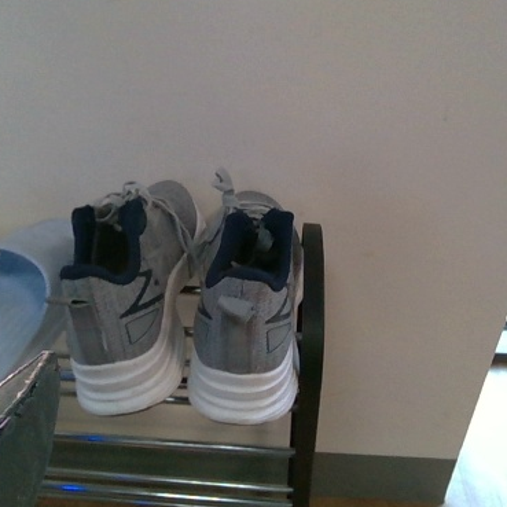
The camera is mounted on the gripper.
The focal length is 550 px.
How wide must the gripper open to fit around the sneakers near [127, 300]?
Answer:
8.9 cm
I want to know how far the sneakers near [127, 300] is from the camera.
Answer:
39.3 cm
Please, the length of the sneakers near [127, 300]?
Answer:
19.2 cm
